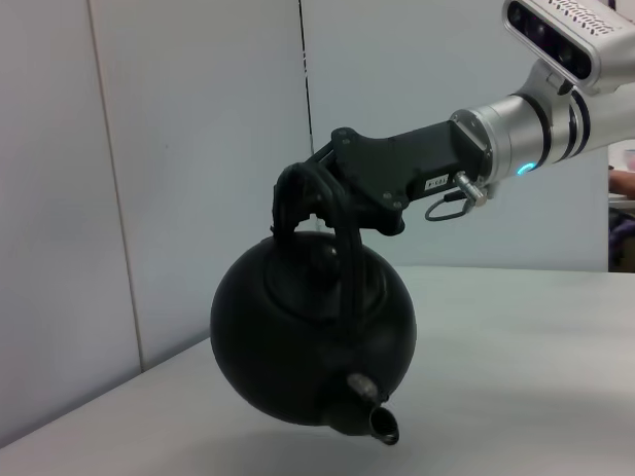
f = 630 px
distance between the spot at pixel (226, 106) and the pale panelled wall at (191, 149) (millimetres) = 86
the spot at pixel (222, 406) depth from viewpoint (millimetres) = 510
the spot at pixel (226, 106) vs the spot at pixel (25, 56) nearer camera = spot at pixel (25, 56)
